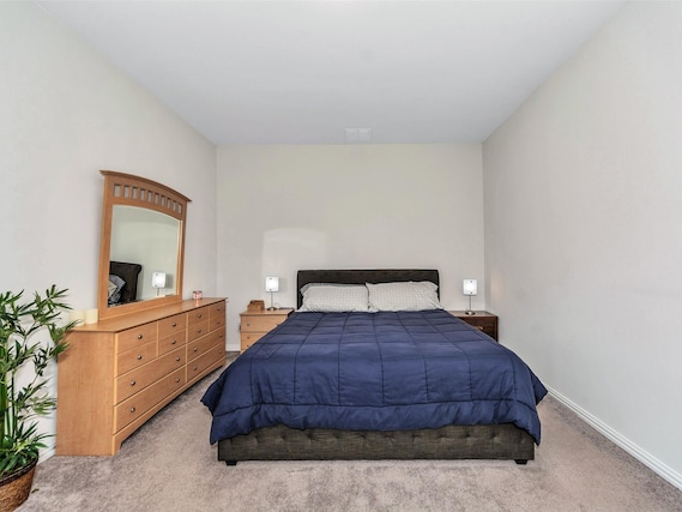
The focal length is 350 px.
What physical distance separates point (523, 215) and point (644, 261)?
59.7 inches

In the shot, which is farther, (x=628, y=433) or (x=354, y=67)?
(x=354, y=67)

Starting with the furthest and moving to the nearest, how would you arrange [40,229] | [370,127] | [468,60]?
[370,127]
[468,60]
[40,229]

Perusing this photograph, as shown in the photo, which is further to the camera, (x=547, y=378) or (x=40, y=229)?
(x=547, y=378)

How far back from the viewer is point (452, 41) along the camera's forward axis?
94.5 inches

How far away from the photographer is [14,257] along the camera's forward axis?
2057 millimetres

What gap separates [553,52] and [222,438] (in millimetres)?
3445

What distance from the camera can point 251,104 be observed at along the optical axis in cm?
344

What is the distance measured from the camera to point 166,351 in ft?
9.14

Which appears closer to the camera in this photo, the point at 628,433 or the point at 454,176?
the point at 628,433

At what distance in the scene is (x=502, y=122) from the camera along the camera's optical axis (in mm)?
3806

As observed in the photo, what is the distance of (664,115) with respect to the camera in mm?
1787

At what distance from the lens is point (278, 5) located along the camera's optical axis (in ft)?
6.98

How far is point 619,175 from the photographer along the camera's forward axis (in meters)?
2.11

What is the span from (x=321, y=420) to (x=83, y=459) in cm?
150

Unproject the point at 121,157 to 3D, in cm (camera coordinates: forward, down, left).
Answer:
(290, -80, 177)

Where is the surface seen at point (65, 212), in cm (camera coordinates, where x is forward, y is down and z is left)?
(238, -29, 182)

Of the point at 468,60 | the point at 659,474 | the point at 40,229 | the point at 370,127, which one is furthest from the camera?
the point at 370,127

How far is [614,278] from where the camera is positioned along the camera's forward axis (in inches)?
85.5

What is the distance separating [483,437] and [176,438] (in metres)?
2.01

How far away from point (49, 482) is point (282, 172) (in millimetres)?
3610

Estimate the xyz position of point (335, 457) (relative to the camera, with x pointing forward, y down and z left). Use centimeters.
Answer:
(205, 119, 3)

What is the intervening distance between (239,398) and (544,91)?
3.39m
